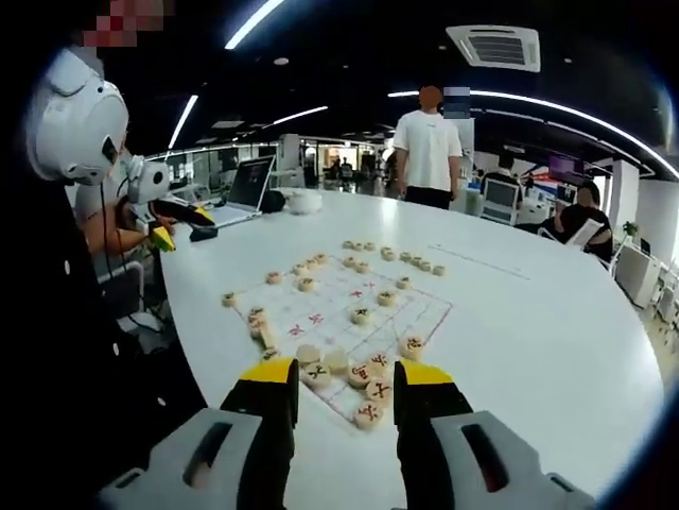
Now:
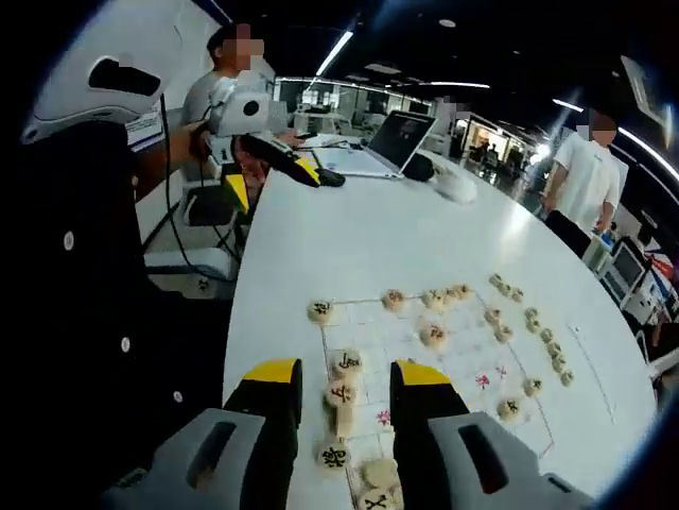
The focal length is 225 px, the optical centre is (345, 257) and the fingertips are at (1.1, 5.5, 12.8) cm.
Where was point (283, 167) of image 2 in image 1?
[188, 218]
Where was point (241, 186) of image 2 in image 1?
[166, 234]
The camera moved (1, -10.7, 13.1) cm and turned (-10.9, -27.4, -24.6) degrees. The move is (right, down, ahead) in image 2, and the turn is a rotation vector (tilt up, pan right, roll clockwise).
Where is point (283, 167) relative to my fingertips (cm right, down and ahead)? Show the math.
Match in image 1: (188, 218)
Lens distortion: too large to triangulate
Depth ≈ 29.0 cm
Right of the camera ≈ -8.7 cm
Down from the camera ≈ -12.7 cm
Offset = (right, down, depth) - fingertips = (-8.7, -12.7, 29.0) - (1.1, 5.5, 12.8) = (-9.8, -18.2, 16.2) cm
Between the fingers? no
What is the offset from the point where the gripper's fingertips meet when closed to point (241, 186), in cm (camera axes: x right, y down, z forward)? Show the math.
Match in image 1: (166, 234)
Lens distortion: too large to triangulate
Depth ≈ 20.6 cm
Right of the camera ≈ -10.8 cm
Down from the camera ≈ -7.3 cm
Offset = (right, down, depth) - fingertips = (-10.8, -7.3, 20.6) - (1.1, 5.5, 12.8) = (-11.9, -12.8, 7.8) cm
Between the fingers? no
